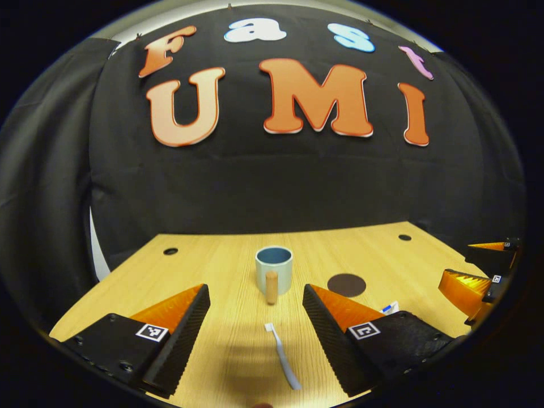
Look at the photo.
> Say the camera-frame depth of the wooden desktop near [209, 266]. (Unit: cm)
The wooden desktop near [209, 266] sits about 41.3 centimeters away.
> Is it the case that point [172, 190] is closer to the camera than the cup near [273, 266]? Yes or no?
no
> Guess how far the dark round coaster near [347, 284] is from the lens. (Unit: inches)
Estimated at 13.0 inches.
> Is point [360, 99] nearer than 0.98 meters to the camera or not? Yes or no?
yes
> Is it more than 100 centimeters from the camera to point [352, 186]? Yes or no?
no
